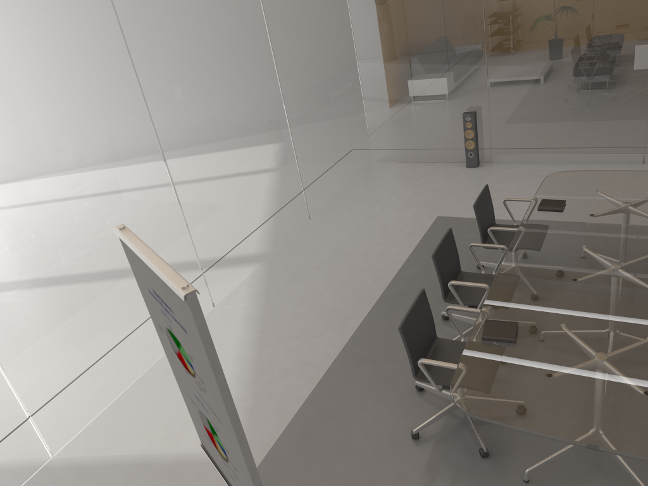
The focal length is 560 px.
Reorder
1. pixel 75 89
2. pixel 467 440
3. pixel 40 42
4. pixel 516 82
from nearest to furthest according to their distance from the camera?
1. pixel 467 440
2. pixel 40 42
3. pixel 75 89
4. pixel 516 82

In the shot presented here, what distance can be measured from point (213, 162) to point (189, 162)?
1.03 ft

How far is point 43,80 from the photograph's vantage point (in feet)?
12.3

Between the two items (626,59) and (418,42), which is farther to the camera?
(418,42)

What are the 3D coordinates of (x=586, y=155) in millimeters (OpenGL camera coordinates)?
(3123, 1041, -6665)

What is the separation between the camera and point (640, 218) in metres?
3.99

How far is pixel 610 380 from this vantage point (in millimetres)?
2711

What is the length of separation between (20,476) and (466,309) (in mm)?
3194

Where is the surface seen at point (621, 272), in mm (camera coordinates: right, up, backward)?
(1833, -182, -3462)

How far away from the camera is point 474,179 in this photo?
692 cm

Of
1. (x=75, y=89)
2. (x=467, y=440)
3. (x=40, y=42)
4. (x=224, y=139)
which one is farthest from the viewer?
(x=224, y=139)

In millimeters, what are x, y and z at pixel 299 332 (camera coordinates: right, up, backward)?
(-208, -763, -4783)

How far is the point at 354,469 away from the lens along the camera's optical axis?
11.2 ft

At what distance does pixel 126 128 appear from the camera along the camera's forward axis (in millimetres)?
4344

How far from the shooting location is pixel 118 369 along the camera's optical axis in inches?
175

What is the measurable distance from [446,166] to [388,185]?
871 millimetres

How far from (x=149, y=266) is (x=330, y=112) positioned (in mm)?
5638

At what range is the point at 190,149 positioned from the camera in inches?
195

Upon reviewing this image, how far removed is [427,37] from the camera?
690cm

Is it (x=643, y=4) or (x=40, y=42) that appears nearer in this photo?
(x=40, y=42)

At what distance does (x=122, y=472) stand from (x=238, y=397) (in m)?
0.92

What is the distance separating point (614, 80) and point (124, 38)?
507cm

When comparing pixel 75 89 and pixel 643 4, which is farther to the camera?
pixel 643 4
